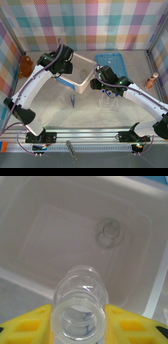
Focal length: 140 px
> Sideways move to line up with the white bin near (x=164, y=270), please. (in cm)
right by 12.9 cm
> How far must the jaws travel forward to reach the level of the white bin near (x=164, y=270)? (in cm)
approximately 10.8 cm
